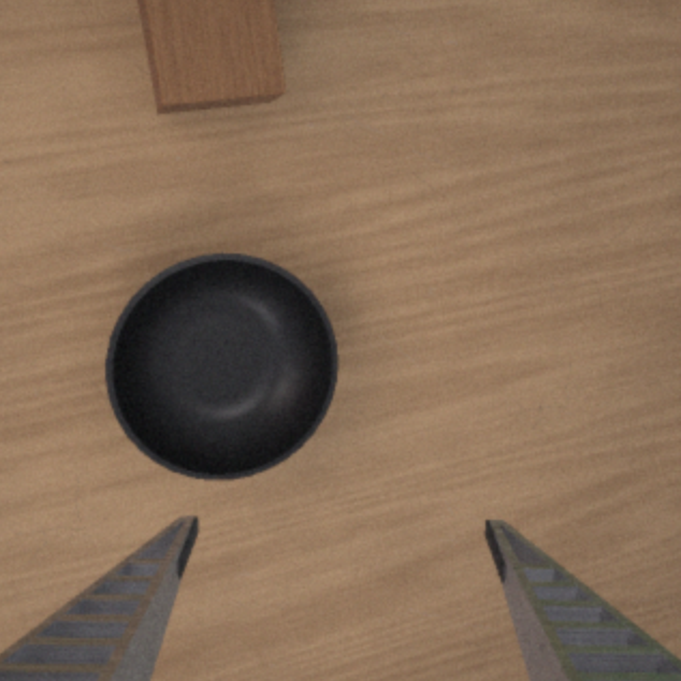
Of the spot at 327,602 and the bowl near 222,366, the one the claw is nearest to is the bowl near 222,366.
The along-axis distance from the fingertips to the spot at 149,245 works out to 18.2 centimetres.
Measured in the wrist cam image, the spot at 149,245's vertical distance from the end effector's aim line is 4.3 centimetres up.
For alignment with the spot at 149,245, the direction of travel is left.
